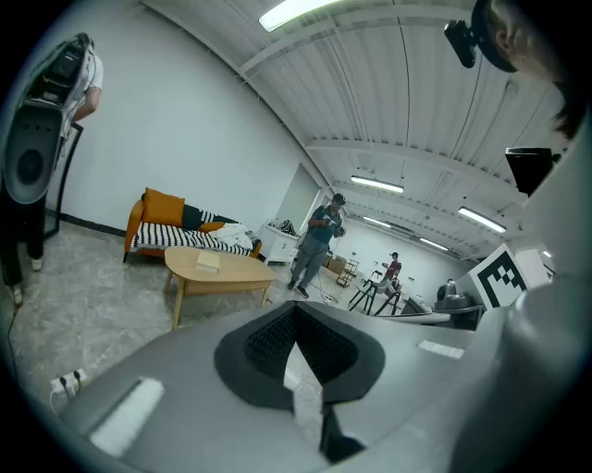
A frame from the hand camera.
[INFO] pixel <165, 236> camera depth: 3 feet
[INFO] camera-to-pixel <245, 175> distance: 7 feet
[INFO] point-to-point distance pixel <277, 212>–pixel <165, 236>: 7 feet
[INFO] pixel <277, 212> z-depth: 10 feet
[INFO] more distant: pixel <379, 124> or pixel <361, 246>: pixel <361, 246>
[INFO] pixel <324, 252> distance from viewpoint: 7 feet
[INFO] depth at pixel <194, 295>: 4 feet
